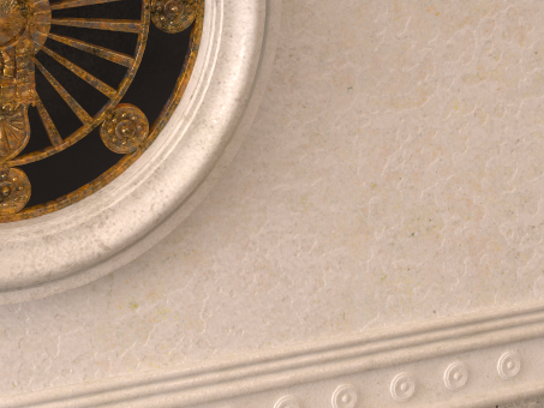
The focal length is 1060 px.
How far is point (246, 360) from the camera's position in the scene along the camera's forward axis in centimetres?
261

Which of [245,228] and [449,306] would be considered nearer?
[245,228]

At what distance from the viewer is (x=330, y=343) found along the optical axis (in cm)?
269

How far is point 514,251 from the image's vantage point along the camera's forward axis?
286 centimetres

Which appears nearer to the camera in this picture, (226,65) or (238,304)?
(226,65)

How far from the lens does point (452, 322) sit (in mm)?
2809

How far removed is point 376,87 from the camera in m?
2.57

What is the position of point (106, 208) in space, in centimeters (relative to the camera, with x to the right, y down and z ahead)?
(-36, 1, 234)

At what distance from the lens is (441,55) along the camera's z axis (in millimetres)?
2600

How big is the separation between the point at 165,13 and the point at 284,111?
392mm

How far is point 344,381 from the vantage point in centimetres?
273

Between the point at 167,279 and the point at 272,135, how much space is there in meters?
0.42

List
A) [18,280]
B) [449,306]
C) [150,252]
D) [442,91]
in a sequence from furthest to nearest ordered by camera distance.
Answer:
[449,306] → [442,91] → [150,252] → [18,280]

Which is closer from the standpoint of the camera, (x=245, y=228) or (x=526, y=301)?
(x=245, y=228)

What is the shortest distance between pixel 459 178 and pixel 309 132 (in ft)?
1.49

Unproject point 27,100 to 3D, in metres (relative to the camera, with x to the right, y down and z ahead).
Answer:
(-0.51, -0.22, 2.23)

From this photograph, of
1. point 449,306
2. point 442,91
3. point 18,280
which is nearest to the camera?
point 18,280

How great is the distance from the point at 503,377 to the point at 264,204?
0.87 metres

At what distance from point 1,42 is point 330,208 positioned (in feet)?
2.96

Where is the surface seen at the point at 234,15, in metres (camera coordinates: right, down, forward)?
(-0.08, -0.41, 2.27)

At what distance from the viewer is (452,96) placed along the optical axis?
8.71 feet

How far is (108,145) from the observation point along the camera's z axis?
2.34 meters

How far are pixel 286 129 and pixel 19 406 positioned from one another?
2.85ft
